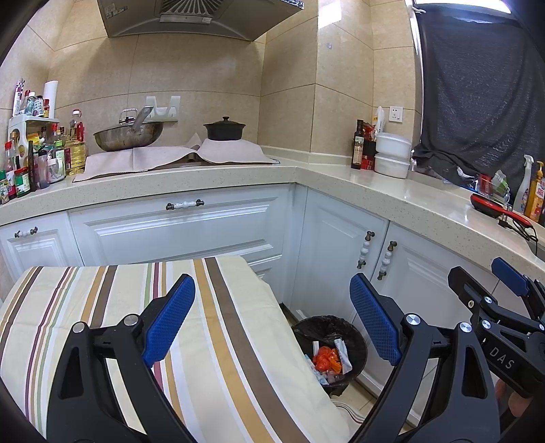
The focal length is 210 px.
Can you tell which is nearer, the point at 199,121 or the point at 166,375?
the point at 166,375

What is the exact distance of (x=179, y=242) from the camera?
0.628m

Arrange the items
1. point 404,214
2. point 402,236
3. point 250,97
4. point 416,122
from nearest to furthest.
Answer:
point 404,214 → point 402,236 → point 416,122 → point 250,97

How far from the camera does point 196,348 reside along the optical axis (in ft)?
0.934

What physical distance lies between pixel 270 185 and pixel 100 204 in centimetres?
56.7

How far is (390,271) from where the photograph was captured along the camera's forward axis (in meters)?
0.499

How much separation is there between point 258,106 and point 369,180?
0.870 m

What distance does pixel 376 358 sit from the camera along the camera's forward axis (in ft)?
1.782

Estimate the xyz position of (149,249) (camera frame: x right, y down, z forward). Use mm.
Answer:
(-391, 92, 579)

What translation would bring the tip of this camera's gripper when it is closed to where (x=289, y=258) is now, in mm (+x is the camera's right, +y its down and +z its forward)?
(68, 130, 776)

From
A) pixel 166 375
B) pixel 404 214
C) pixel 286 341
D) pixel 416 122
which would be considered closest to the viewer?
pixel 166 375

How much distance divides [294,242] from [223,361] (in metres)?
0.634

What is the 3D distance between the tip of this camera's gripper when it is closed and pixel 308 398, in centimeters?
23.9

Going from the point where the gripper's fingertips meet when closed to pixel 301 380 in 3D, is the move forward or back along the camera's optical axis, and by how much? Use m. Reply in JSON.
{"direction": "forward", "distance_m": 0.116}

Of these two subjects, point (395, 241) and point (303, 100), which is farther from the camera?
point (303, 100)

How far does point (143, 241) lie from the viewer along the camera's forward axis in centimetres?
55.9

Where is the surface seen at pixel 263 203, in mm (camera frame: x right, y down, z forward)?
(-36, -62, 751)

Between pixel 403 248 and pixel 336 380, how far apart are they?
435 mm

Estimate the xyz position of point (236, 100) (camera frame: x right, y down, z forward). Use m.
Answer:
(-0.214, -0.699, 1.075)

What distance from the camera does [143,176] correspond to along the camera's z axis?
0.483 m

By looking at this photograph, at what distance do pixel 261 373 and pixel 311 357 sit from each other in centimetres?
40.6

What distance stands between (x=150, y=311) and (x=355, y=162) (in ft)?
3.182

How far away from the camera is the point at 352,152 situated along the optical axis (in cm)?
99.6

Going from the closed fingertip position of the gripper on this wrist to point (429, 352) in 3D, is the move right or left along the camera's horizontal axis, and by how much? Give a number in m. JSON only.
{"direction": "right", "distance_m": 0.061}

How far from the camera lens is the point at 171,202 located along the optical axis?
22.34 inches

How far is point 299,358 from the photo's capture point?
0.938 ft

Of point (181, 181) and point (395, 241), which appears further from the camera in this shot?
point (181, 181)
